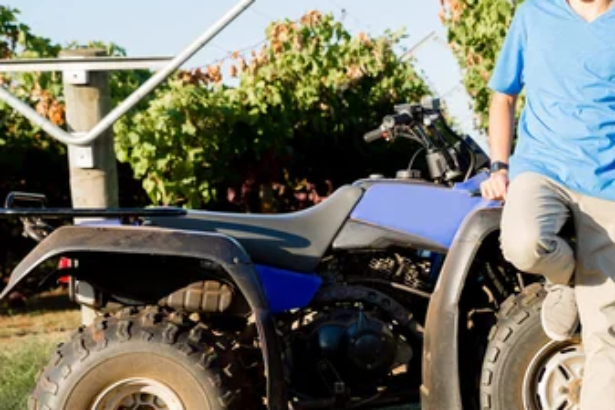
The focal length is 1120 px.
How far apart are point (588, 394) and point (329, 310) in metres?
1.04

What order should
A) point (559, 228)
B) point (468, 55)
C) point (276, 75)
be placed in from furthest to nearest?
point (276, 75), point (468, 55), point (559, 228)

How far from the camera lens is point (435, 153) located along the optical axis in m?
4.25

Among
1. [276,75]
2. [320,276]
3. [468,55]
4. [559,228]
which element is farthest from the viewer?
[276,75]

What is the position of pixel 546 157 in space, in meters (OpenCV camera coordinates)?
(0.78, -0.15, 3.59)

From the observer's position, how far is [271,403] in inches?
151

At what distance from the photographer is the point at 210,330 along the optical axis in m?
3.95

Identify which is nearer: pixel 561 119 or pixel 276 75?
pixel 561 119

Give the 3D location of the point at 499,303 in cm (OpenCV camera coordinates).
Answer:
(74, 38, 431)

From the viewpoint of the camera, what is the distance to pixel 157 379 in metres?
3.87

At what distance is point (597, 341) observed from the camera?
3511 millimetres

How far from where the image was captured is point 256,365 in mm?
4090

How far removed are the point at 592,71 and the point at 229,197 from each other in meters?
10.6

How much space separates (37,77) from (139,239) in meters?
10.3

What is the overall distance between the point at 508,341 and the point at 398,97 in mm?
10831

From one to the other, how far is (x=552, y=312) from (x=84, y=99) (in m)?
4.89

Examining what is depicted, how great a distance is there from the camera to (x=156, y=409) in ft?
13.0

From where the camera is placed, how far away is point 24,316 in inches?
535

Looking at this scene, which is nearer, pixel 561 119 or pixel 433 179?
pixel 561 119

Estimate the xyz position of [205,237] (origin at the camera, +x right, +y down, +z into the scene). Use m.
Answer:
(-0.35, 0.11, 3.91)

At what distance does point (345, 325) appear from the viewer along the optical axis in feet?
13.2

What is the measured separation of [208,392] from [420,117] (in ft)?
4.30

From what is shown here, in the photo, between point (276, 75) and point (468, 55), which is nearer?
point (468, 55)
